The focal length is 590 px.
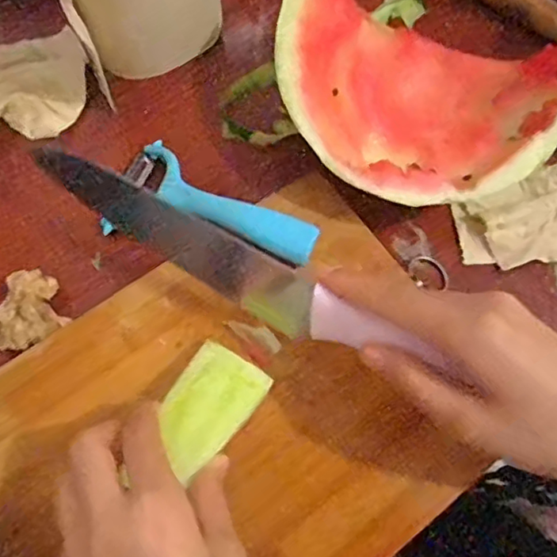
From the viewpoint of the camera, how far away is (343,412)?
340 mm

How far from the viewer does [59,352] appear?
0.355 metres

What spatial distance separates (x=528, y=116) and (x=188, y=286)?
0.240m

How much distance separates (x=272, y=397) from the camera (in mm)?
345

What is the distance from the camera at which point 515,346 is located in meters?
0.257

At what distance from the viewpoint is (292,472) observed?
0.336m

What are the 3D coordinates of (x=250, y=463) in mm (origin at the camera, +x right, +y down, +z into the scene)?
(-15, 100, 336)

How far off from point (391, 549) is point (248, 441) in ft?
0.302

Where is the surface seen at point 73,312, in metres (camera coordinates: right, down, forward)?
(-0.124, 0.019, 0.363)

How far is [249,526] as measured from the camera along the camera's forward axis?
32.6cm

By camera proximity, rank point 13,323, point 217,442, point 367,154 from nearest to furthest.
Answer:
1. point 217,442
2. point 13,323
3. point 367,154

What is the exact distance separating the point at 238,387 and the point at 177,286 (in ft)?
0.250

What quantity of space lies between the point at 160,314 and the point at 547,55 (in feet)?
0.958

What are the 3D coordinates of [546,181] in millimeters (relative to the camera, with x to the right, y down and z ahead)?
(182, -66, 391)

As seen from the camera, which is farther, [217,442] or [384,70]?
[384,70]

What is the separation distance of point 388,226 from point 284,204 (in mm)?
72

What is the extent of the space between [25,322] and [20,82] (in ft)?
0.594

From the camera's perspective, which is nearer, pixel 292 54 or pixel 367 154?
pixel 292 54

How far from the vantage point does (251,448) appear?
0.338 metres

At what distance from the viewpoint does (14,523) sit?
327mm

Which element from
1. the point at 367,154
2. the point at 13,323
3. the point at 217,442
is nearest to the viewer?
the point at 217,442

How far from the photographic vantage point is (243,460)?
0.336 meters

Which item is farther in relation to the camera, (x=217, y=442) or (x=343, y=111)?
(x=343, y=111)
